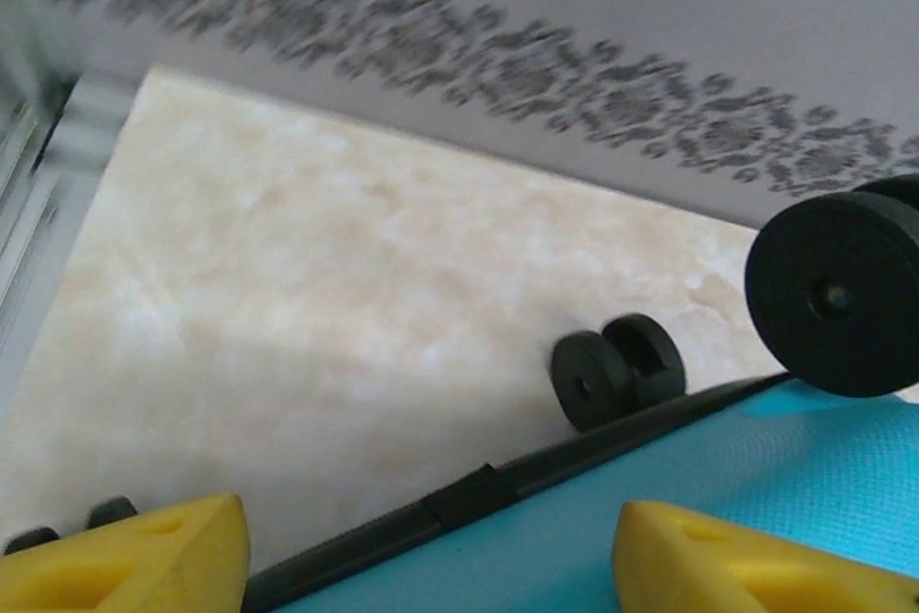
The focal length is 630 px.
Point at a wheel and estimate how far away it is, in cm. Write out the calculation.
Pixel: (845, 271)
Edge pixels: (846, 194), (846, 395)
Size in the image = 395 − 194 = 201 px
Actual size ≈ 5.4 cm
Distance = focal length × actual size ÷ size in the image = 630 × 5.4 ÷ 201 = 16.9 cm
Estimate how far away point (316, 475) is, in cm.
30.1
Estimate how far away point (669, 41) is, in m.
0.289
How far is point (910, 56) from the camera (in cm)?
27.6
